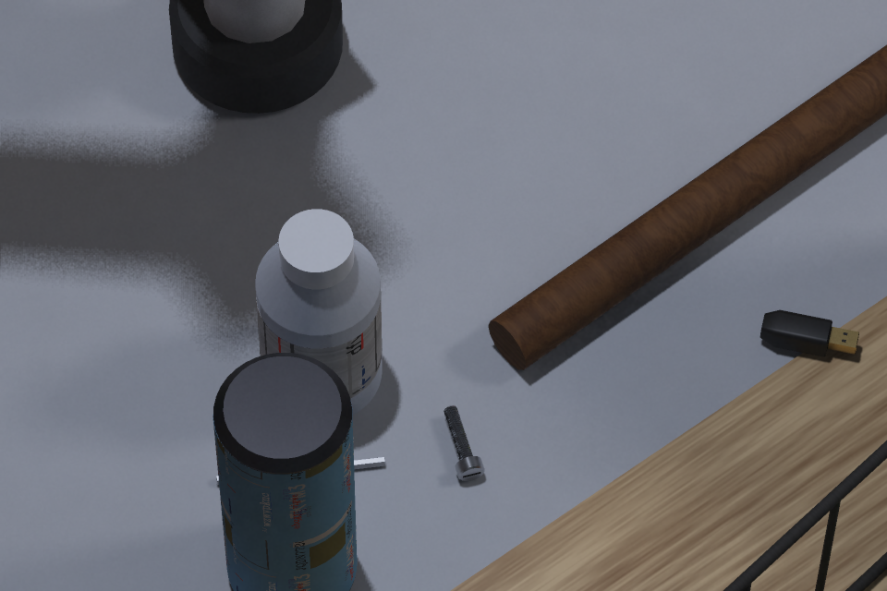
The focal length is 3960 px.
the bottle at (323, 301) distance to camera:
1.59 m
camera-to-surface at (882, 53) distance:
1.73 m
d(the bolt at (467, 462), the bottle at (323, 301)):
0.10 m
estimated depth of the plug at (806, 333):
1.66 m
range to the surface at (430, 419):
1.66 m
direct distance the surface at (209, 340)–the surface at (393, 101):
0.14 m
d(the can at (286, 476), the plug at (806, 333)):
0.27 m
